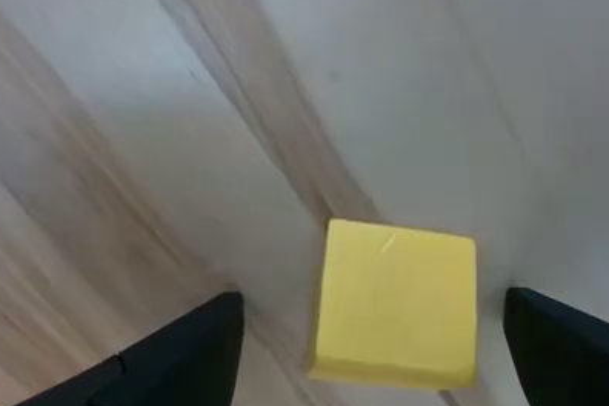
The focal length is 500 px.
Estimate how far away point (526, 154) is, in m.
0.101
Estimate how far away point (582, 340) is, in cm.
7.8
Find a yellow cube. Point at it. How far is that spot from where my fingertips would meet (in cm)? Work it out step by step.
Where the fingertips would meet: at (372, 313), depth ≈ 11.0 cm
Yellow cube: at (394, 303), depth ≈ 10.3 cm
Ahead = object depth - fingertip depth = 10.3 - 11.0 = -0.7 cm
Right of the fingertips ≈ 0.4 cm
Down from the fingertips ≈ -0.3 cm
Total distance = √(ahead² + right² + down²) = √((-0.7)² + 0.4² + (-0.3)²) = 0.9 cm
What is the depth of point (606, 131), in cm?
10.0
